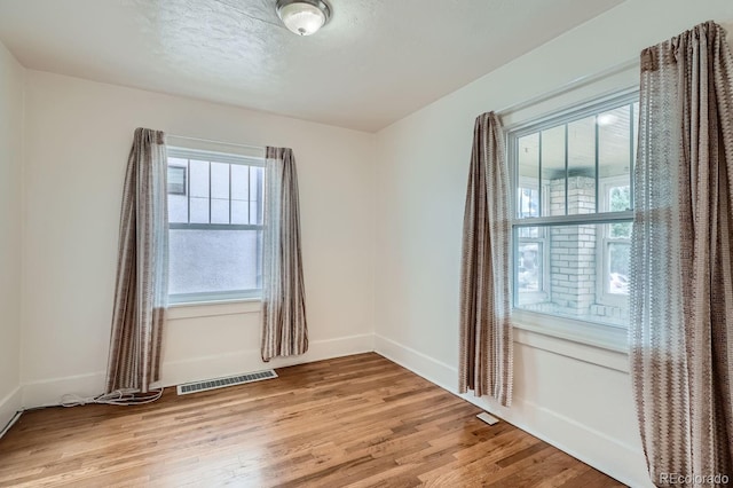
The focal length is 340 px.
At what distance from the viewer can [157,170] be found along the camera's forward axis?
293cm

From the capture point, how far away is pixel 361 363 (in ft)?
12.0

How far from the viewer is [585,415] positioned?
2.02 metres

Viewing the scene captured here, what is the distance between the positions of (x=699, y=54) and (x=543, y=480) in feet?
7.27

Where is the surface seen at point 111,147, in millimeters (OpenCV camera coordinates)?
(-2134, -810, 2857)

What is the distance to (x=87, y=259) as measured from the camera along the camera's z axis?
2.79 m

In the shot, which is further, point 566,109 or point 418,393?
point 418,393

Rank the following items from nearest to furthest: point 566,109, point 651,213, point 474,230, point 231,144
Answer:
point 651,213, point 566,109, point 474,230, point 231,144

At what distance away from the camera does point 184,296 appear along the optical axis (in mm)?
3189

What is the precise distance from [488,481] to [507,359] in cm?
77

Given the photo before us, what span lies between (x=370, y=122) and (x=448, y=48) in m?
1.53

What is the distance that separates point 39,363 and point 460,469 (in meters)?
3.17

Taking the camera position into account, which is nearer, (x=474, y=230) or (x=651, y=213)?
(x=651, y=213)

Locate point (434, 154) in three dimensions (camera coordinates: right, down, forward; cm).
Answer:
(63, -84, 317)

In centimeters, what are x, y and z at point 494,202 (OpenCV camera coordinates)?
(92, -30, 245)

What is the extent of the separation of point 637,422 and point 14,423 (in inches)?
155

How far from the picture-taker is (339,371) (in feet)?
11.2

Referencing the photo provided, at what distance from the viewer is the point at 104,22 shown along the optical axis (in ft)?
6.63

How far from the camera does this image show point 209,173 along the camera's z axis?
3.29 m

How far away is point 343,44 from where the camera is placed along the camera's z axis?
221cm

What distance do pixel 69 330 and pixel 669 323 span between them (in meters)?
3.97

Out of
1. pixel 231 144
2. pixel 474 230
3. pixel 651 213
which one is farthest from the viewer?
pixel 231 144

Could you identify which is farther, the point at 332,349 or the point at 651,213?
the point at 332,349
